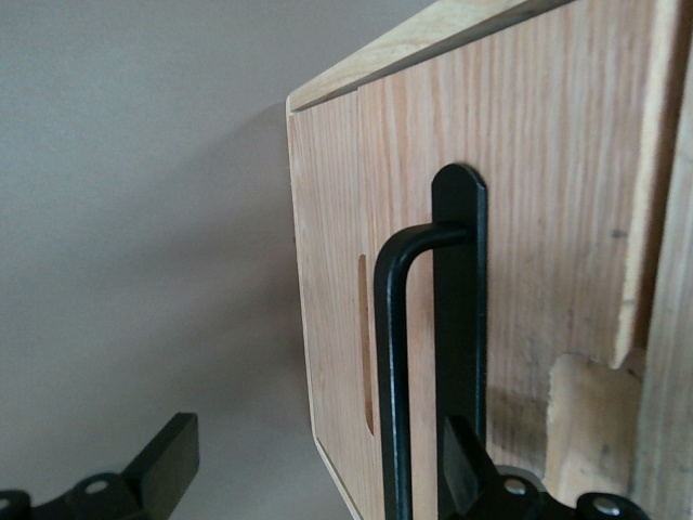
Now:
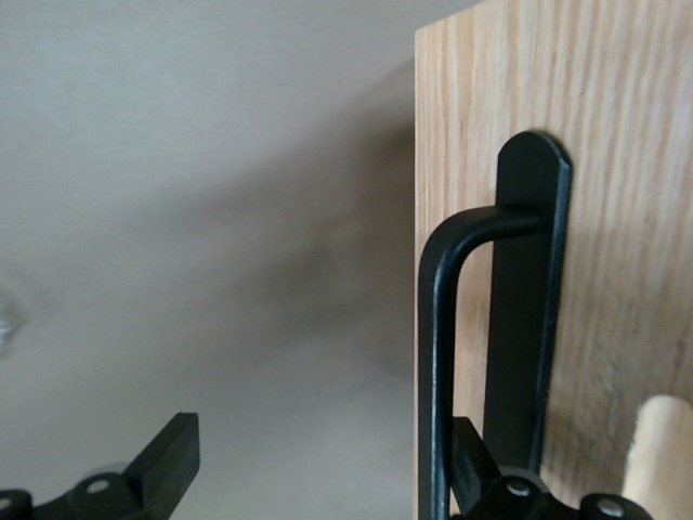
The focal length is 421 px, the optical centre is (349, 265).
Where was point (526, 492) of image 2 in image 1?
on the gripper
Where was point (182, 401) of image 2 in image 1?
[18, 484]
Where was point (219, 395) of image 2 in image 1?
[67, 472]
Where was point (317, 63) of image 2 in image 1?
[158, 119]
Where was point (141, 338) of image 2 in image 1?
out of view
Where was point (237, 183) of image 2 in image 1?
[76, 239]
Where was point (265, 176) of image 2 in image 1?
[109, 231]
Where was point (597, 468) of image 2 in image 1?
moved
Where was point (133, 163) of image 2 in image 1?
out of view
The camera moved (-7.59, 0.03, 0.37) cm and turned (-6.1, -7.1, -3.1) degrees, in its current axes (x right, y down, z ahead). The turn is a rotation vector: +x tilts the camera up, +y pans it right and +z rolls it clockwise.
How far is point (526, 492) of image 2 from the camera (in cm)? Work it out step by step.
In image 1: it moves with the camera, so can't triangulate
Depth by eye ≈ 9.7 cm
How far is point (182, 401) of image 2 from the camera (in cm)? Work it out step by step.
In image 1: (18, 484)
Lens distortion: small
Without the rotation = (18, 484) rotated by (6.1, 7.1, 3.1) degrees = (98, 401)
Parallax in x = 98 - 182 = -84 px
Pixels from centre = 98 - 349 = -251 px
Depth = (focal length · move right - pixels from centre · move ahead) / parallax = (421 · (-7.59) - (-251) · 0.37) / (-84) = (-3195.39 - (-92.87)) / (-84) = -3102.52 / (-84) = 36.9 cm
